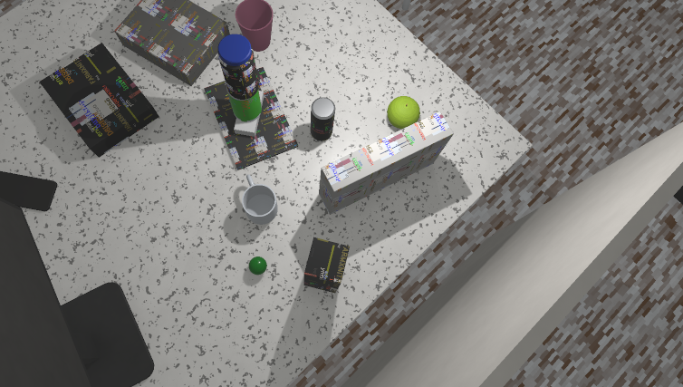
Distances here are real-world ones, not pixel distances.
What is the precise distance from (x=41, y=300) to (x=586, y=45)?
2.13 meters

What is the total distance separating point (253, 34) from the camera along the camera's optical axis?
123.8 centimetres

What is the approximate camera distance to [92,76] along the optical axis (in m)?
1.22

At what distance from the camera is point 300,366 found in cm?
113.0

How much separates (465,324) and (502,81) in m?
1.39

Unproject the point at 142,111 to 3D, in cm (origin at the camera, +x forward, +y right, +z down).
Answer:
(120.0, -45.0, -18.5)

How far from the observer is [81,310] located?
3.677 feet

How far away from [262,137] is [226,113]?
106mm

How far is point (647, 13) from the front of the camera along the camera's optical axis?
7.402ft

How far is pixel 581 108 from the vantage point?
2110 mm

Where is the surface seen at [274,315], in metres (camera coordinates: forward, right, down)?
(1.155, -0.146, 0.264)

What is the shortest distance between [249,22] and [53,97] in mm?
483

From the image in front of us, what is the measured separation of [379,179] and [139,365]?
632 millimetres

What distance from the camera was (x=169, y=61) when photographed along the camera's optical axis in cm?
123.5

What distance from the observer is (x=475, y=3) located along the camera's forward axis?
2214mm

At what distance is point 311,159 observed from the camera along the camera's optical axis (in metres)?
1.26

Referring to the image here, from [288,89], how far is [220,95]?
16.4 cm

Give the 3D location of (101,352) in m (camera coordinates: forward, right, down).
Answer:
(1.101, -0.497, 0.328)
